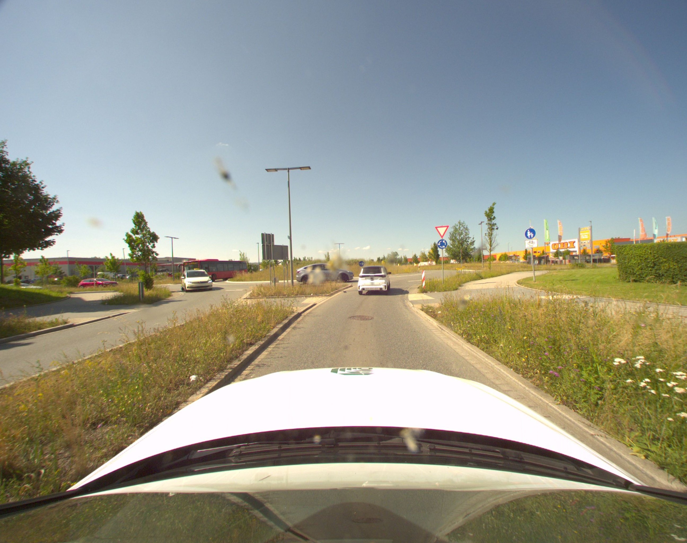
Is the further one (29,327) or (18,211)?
(18,211)

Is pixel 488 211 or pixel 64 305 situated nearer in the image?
pixel 64 305

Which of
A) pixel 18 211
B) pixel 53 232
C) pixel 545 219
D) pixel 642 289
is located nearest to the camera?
pixel 642 289

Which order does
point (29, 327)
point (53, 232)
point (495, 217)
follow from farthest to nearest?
point (495, 217) → point (53, 232) → point (29, 327)

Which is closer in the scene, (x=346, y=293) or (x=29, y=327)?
(x=29, y=327)

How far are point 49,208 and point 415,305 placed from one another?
20.1 meters

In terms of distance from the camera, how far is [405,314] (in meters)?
7.99

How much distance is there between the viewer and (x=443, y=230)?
15167 mm

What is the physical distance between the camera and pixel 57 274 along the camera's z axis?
65.2 meters

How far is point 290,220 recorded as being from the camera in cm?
1468

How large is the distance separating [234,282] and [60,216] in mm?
15003

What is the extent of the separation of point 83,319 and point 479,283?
18.5m

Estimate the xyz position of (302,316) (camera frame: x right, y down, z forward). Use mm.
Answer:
(-1428, 1435, 7985)

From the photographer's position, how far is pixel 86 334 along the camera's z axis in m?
6.99

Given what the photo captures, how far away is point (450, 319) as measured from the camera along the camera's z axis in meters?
5.68

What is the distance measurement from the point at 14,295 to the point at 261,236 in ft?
45.9

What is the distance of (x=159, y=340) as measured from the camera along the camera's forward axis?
4282 millimetres

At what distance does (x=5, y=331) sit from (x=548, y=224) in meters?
67.6

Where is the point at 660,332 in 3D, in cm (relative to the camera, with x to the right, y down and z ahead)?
(376, 74, 309)

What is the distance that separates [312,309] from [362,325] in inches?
127

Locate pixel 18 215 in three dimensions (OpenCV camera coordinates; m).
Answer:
(-16.00, -2.59, 12.48)

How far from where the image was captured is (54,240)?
14.8 meters

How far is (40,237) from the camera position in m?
13.5
